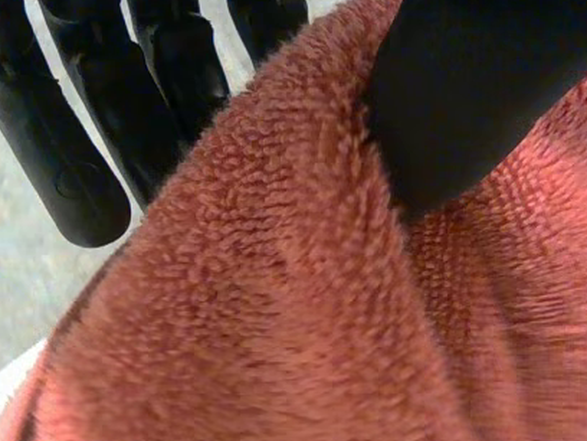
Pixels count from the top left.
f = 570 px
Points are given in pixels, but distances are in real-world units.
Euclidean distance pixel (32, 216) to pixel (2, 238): 1.5 inches
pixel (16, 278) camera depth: 22.9 inches
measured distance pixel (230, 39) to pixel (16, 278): 14.0 inches
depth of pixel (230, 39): 25.2 inches
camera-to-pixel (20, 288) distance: 23.0 inches
